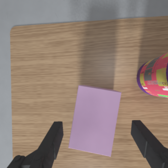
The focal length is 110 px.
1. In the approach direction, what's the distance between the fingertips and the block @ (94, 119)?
0.8 cm
